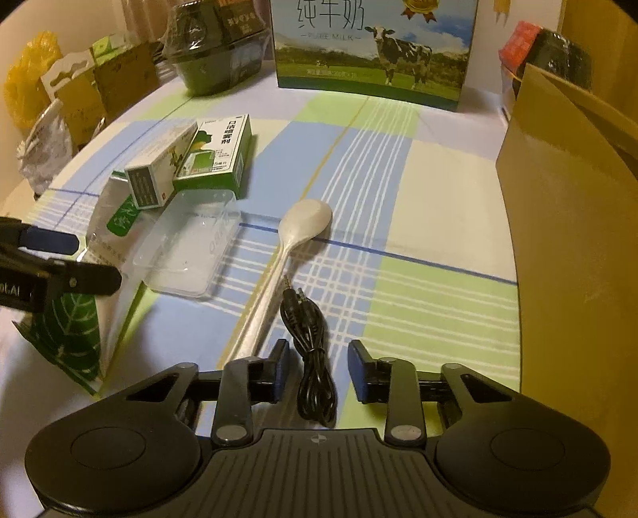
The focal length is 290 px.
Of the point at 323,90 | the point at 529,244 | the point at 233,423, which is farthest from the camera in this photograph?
the point at 323,90

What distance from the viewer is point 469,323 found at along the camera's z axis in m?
0.179

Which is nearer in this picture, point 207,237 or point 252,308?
point 252,308

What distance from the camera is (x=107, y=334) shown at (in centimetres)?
16.5

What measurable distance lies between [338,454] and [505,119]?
51.2 cm

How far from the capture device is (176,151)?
0.229m

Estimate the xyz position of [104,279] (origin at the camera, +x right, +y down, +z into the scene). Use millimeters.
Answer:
(-133, 2, 152)

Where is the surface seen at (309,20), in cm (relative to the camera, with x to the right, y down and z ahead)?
(-1.1, -34.8, 29.6)

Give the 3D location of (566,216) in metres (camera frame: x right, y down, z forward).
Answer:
(0.146, -0.035, 0.128)

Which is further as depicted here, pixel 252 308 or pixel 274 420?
pixel 252 308

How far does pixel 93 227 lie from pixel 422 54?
41.8cm

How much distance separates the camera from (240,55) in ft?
1.241

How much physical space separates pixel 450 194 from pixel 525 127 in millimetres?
100

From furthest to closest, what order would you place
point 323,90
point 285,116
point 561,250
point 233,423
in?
point 323,90 → point 285,116 → point 561,250 → point 233,423

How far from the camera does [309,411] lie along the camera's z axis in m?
0.141

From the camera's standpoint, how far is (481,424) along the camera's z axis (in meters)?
0.055

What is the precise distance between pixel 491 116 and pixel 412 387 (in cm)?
46.3

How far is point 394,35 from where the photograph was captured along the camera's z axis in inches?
11.27

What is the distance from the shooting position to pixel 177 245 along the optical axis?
0.737ft

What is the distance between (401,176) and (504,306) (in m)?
0.151

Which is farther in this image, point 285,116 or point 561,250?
point 285,116

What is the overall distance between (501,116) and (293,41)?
33.9cm

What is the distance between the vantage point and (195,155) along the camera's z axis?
244mm
